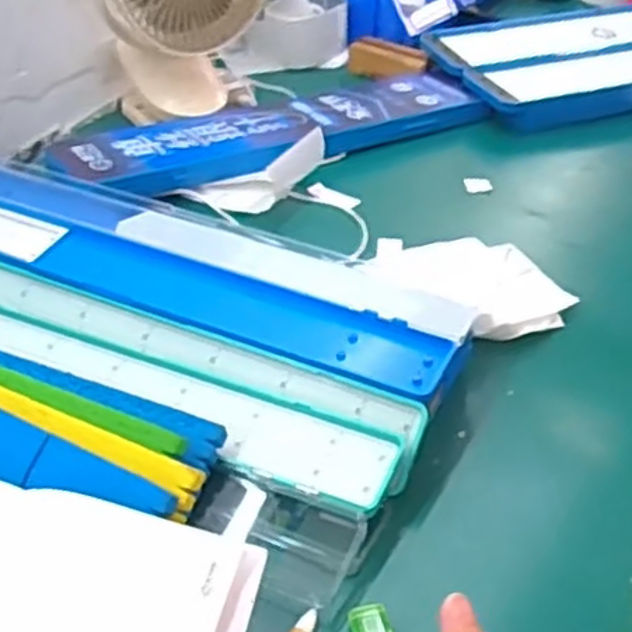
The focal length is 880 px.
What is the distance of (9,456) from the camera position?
441mm

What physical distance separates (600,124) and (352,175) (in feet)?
0.975

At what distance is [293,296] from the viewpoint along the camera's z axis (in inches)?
22.91

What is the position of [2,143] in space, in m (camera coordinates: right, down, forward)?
(-0.276, -0.150, 0.777)

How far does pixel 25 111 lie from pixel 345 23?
423 millimetres

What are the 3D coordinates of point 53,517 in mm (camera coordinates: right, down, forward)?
(-128, 99, 417)

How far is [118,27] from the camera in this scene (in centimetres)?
79.0

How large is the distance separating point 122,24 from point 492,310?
1.380 ft

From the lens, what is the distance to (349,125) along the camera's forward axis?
84.4 cm

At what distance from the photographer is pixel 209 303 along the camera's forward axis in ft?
1.913

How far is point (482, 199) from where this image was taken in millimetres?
801

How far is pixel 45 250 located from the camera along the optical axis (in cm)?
62.3

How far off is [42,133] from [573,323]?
51.0 cm

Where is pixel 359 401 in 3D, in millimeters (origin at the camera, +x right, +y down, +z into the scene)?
(25, 51, 519)

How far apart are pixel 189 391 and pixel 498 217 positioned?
0.360m

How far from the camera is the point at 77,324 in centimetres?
57.9

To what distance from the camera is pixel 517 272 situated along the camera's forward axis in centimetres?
66.9

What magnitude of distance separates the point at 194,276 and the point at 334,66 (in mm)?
518
